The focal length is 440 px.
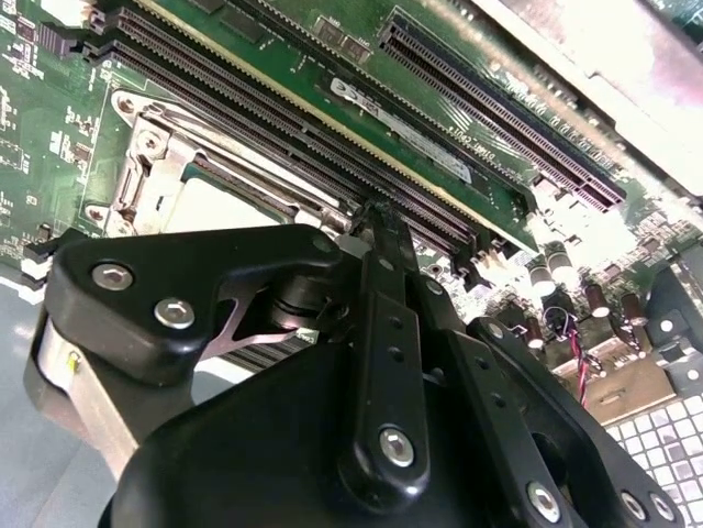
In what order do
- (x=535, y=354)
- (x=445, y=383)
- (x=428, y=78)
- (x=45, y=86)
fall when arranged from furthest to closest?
(x=535, y=354) → (x=45, y=86) → (x=428, y=78) → (x=445, y=383)

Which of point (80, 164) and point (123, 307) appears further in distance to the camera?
point (80, 164)

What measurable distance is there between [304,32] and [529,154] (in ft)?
0.243

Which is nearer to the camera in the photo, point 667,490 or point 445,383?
point 445,383

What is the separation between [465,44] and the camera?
11.9 centimetres

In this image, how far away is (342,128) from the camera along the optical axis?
0.350 ft

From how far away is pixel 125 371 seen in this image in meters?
0.072

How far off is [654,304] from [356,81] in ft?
0.470

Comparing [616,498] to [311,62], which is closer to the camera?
[616,498]

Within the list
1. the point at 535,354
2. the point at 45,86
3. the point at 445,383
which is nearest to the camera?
the point at 445,383

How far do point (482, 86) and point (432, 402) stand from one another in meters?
0.084

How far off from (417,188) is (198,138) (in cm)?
7.6

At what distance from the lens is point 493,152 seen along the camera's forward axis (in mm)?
140

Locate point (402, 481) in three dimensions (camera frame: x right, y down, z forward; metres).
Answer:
(0.007, 0.031, 0.060)

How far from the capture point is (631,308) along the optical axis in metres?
0.170

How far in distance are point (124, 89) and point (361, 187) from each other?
8.4cm

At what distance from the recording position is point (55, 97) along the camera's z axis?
0.478 feet

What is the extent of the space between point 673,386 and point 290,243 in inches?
5.92

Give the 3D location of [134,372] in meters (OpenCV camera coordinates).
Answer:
(-0.036, 0.018, 0.072)

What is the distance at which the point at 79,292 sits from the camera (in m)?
0.070

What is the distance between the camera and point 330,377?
0.081 metres

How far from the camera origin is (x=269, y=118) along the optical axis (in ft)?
0.450

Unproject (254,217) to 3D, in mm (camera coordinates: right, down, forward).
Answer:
(-35, -16, 160)
